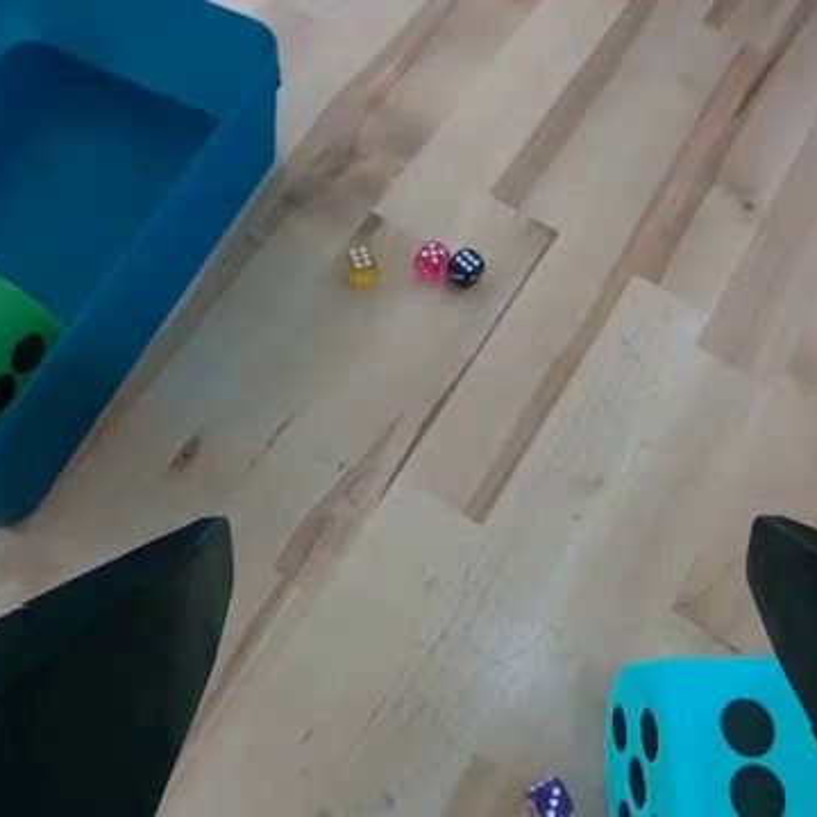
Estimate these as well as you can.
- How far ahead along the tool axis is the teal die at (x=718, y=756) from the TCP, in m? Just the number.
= 0.077
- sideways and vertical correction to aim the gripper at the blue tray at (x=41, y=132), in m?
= 0.215 left / 0.064 up
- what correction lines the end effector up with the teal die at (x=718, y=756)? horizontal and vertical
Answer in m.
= 0.078 right / 0.118 down
